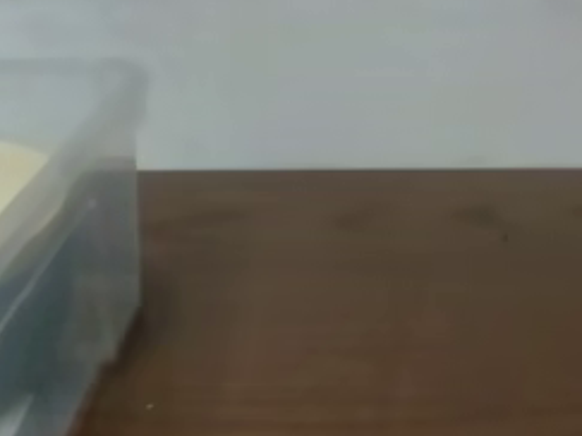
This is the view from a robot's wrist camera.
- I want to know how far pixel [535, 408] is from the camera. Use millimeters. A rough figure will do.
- It's 363mm away.
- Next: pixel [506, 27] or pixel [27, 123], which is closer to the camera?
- Pixel [27, 123], by the look of it.
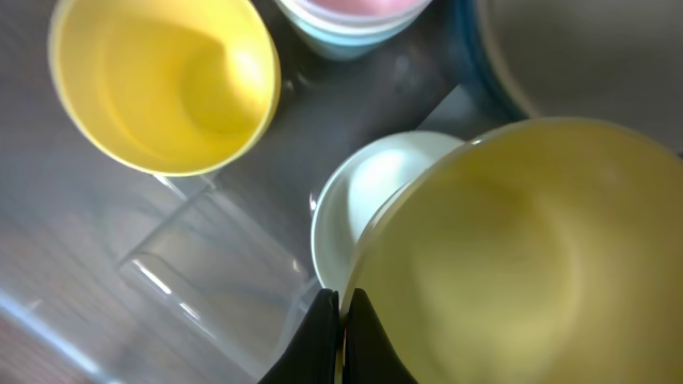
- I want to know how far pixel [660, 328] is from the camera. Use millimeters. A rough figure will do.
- It's 122mm away.
